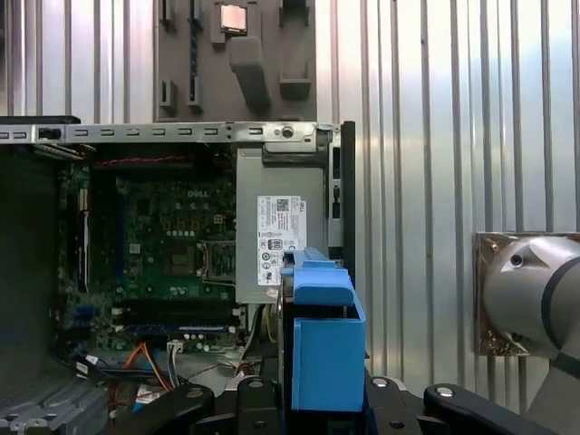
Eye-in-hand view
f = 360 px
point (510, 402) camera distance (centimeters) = 46.6
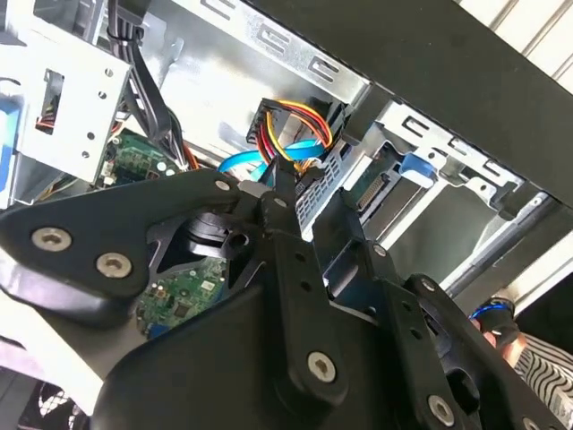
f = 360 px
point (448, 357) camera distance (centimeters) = 9.8
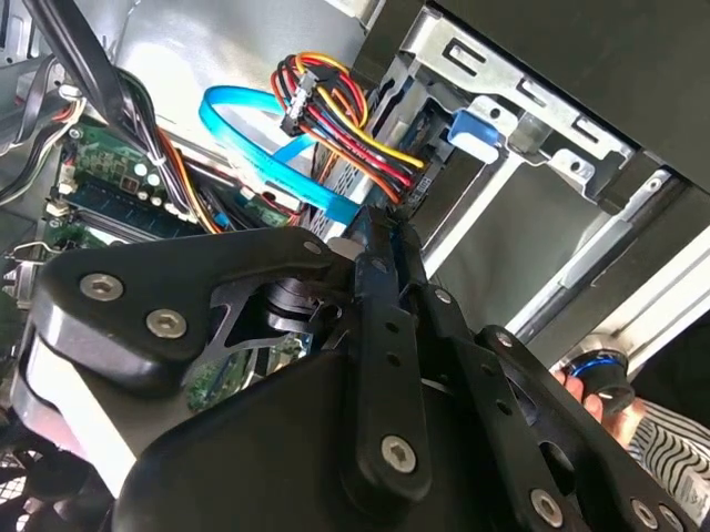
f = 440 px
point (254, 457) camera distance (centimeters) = 6.1
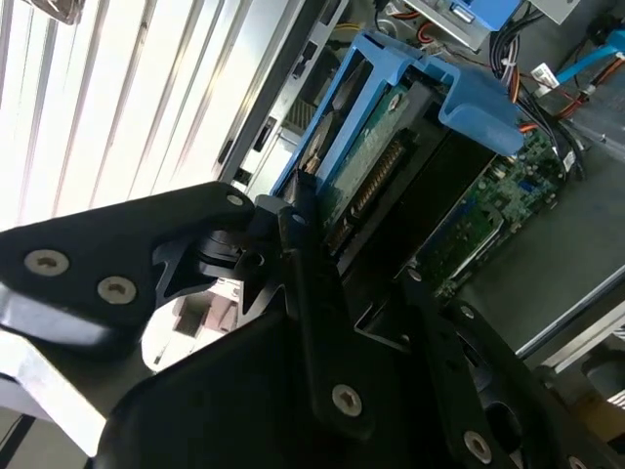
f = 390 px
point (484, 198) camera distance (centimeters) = 46.2
